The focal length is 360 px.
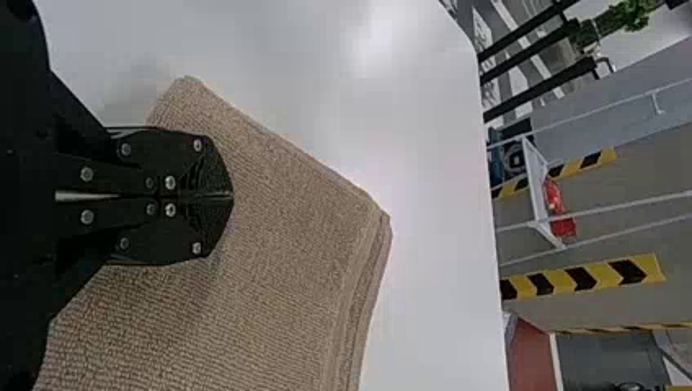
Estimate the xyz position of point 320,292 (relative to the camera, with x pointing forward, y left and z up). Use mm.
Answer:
(238, 21, -66)

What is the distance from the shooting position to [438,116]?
461mm

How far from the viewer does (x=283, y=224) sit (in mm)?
237

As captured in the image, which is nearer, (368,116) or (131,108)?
(131,108)

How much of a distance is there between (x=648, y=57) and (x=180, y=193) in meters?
2.62

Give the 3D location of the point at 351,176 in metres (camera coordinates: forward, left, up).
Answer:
(0.311, 0.000, 0.015)

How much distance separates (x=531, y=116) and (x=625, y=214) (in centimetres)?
93.1

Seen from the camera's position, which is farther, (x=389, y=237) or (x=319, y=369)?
(x=389, y=237)

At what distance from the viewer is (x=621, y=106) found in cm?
190.3

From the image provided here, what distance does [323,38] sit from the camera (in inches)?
13.83

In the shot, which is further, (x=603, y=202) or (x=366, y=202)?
(x=603, y=202)

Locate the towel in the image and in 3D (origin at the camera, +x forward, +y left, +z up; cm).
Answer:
(286, 269), at (22.9, 4.2, -4.9)

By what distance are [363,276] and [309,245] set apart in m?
0.05

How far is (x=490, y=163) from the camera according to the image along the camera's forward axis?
2470 millimetres

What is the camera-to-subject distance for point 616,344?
3.47 metres

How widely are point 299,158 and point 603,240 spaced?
6.252 feet

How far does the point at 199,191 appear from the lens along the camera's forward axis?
0.18 m

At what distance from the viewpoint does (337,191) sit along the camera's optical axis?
0.27m
